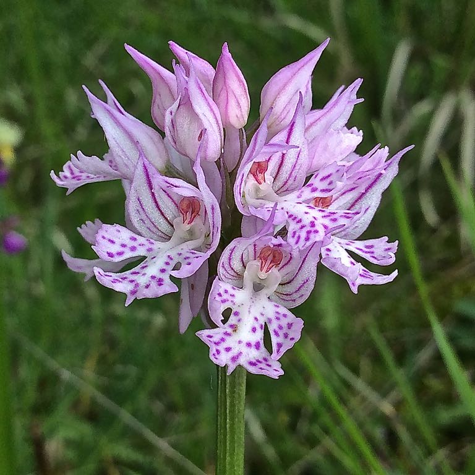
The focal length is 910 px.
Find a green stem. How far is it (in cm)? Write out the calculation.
Position in the image: (231, 422)
Edges: (229, 474), (238, 366)
Apparent size = sqrt((238 - 229)**2 + (474 - 366)**2) = 108 px
True size ~ 1.1 cm
Depth = focal length * true size / apparent size = 910 * 1.1 / 108 = 9.3 cm
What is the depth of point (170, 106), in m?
0.093
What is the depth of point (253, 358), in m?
0.084
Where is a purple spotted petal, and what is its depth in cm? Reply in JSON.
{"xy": [146, 270], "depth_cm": 8.8}
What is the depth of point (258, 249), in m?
0.090
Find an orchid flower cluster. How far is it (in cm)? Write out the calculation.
Position in the image: (234, 201)
Edges: (78, 151), (395, 273)
Apparent size = sqrt((395 - 78)**2 + (273 - 151)**2) = 340 px
True size ~ 3.4 cm
Depth = focal length * true size / apparent size = 910 * 3.4 / 340 = 9.1 cm
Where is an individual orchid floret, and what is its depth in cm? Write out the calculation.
Position in the image: (159, 233)
Edges: (120, 291), (201, 170)
Apparent size = sqrt((201 - 120)**2 + (291 - 170)**2) = 146 px
True size ~ 1.4 cm
Depth = focal length * true size / apparent size = 910 * 1.4 / 146 = 8.7 cm
